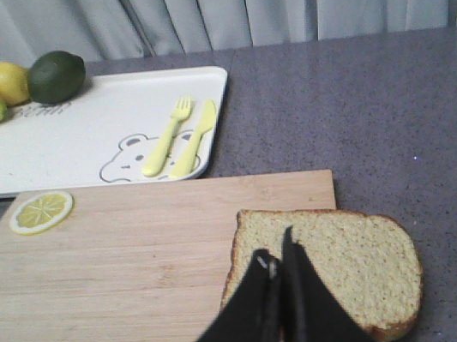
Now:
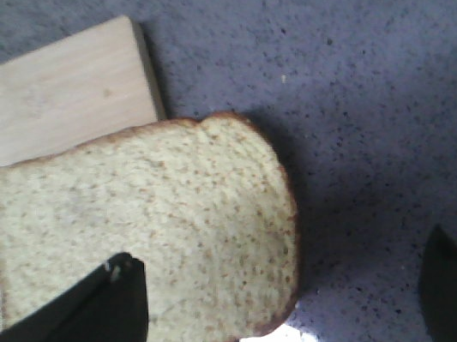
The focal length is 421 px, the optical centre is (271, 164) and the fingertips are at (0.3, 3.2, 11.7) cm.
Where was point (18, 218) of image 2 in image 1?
[253, 234]
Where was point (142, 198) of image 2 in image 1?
[328, 241]
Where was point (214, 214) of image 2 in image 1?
[370, 259]
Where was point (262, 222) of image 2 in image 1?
[399, 271]
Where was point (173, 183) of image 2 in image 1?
[348, 239]
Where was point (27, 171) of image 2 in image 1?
[264, 215]
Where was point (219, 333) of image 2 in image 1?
[363, 319]
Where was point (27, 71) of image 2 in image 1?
[267, 180]
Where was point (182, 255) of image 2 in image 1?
[346, 273]
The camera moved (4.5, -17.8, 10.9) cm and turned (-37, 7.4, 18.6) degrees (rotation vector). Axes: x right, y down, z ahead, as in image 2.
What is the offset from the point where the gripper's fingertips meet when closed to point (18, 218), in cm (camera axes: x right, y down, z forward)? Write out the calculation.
Same point in image 1: (253, 234)
Lens distortion: small
Corrected for the turn = (253, 234) rotated by (37, -7.4, -18.6) degrees = (169, -39)
Parallax in y = -39 - 218 = -257 px
Pixels from centre = -39 - 164 = -203 px
Depth = (focal length × move down - pixels from centre × move ahead) / parallax = (421 × (-17.8) - (-203) × 10.9) / (-257) = (-7493.8 - (-2212.7)) / (-257) = -5281.1 / (-257) = 20.5 cm
Right of the camera = (x - centre x) × depth / focal length = (18 - 271) × 20.5 / 421 = -12.3 cm
Down from the camera = (y - centre y) × depth / focal length = (218 - 164) × 20.5 / 421 = 2.6 cm
From the fingertips = (right, down, depth) - fingertips = (-12.3, 2.6, 20.5) - (0.3, 3.2, 11.7) = (-12.6, -0.6, 8.8) cm
Between the fingers? no
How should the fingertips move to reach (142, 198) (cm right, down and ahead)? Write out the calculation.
Same point in image 1: (328, 241)
Lens distortion: small
Corrected for the turn = (328, 241) rotated by (37, -7.4, -18.6) degrees = (251, -58)
Parallax in y = -58 - 198 = -256 px
Pixels from centre = -58 - 164 = -222 px
Depth = (focal length × move down - pixels from centre × move ahead) / parallax = (421 × (-17.8) - (-222) × 10.9) / (-256) = (-7493.8 - (-2419.8)) / (-256) = -5074 / (-256) = 19.8 cm
Right of the camera = (x - centre x) × depth / focal length = (142 - 271) × 19.8 / 421 = -6.1 cm
Down from the camera = (y - centre y) × depth / focal length = (198 - 164) × 19.8 / 421 = 1.6 cm
From the fingertips = (right, down, depth) - fingertips = (-6.1, 1.6, 19.8) - (0.3, 3.2, 11.7) = (-6.4, -1.6, 8.1) cm
Between the fingers? no
